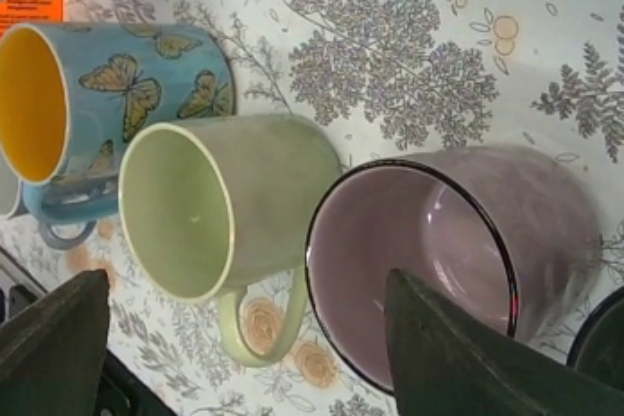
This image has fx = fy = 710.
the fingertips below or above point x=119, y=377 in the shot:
Above.
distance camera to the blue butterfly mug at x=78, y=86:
343 mm.
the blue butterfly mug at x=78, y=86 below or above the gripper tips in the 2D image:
Above.
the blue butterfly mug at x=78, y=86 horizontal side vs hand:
Left.
